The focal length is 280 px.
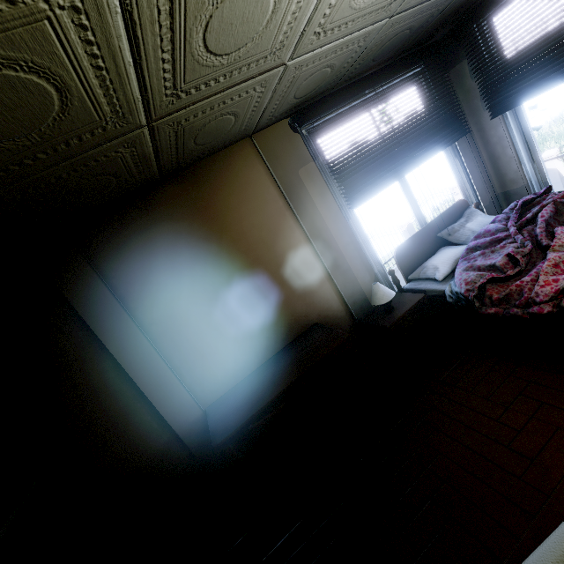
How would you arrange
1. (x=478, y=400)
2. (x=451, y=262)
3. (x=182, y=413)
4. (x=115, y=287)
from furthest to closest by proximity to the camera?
(x=451, y=262) → (x=182, y=413) → (x=115, y=287) → (x=478, y=400)

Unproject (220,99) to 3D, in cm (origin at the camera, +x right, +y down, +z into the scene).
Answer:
(-39, -117, 180)

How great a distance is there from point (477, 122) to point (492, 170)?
0.69 m

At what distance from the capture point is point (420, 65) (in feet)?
10.5

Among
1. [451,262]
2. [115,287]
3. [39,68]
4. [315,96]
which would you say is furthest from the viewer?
[451,262]

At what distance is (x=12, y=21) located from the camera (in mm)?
765

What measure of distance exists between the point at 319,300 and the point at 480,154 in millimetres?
3169

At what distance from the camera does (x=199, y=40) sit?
1.23 meters

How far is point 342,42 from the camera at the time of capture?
205cm

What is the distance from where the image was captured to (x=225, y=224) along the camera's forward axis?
277cm

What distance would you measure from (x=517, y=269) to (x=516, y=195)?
92.2 inches

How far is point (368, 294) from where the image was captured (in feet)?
11.0

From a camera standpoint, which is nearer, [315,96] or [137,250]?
[137,250]

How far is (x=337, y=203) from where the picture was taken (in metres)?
3.18

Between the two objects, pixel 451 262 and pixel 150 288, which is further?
pixel 451 262

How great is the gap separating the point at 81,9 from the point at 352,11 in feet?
5.23

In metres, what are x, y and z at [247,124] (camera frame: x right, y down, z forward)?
(-0.31, -1.38, 2.48)

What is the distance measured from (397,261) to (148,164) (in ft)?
9.07

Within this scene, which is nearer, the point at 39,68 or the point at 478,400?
the point at 39,68

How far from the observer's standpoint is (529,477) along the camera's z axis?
5.31 feet

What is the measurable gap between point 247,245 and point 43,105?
1.88m

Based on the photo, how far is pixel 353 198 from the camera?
2973 mm

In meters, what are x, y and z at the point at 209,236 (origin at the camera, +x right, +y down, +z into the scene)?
(-0.70, -0.44, 2.72)
